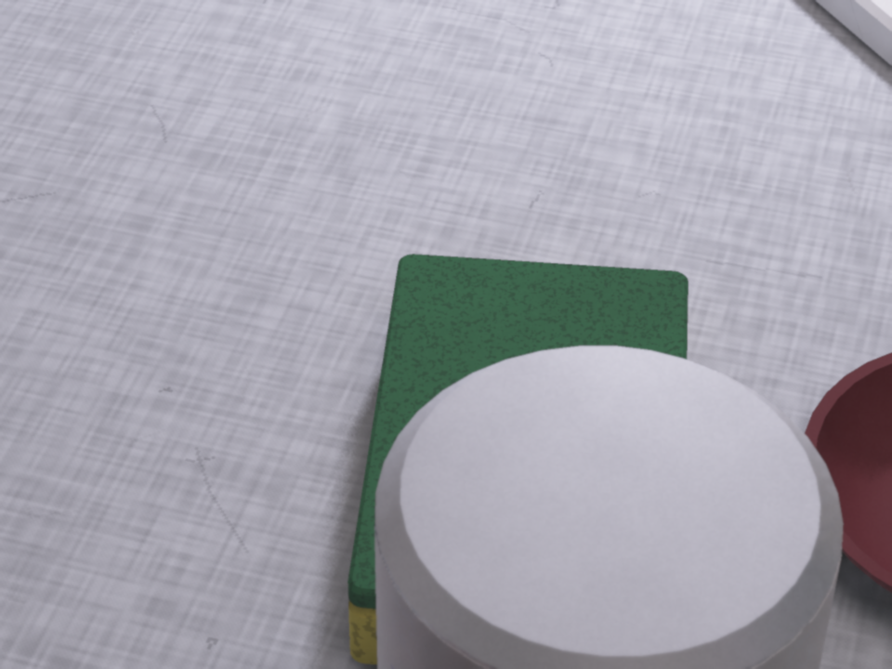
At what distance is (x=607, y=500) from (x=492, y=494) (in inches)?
0.71

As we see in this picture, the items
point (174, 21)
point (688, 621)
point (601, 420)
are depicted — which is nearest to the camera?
point (688, 621)

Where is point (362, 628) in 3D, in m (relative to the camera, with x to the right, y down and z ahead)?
(-0.017, 0.060, 0.455)

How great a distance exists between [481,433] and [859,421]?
0.166m

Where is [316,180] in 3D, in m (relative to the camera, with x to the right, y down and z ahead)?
(-0.034, -0.040, 0.579)

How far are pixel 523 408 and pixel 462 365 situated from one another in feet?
0.425

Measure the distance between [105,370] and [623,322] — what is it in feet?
0.403

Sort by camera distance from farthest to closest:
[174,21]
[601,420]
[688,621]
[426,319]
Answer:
[174,21] > [426,319] > [601,420] > [688,621]

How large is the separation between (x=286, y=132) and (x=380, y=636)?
0.253 metres

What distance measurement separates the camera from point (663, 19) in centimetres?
63.2

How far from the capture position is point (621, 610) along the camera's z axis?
0.334 meters

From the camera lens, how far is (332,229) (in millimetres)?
566

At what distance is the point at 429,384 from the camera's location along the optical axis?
490 millimetres

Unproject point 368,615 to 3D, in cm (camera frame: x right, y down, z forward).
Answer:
(-1.6, 5.7, 45.2)

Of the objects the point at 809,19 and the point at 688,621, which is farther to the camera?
the point at 809,19

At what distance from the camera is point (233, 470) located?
50.5 centimetres

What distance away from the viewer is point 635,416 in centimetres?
36.4

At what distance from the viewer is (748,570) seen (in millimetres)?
340

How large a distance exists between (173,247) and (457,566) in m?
0.237

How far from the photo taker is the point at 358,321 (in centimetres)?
54.1

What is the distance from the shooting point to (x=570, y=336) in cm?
50.1

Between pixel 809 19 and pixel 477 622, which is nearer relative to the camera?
pixel 477 622

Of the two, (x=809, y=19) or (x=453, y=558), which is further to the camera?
(x=809, y=19)
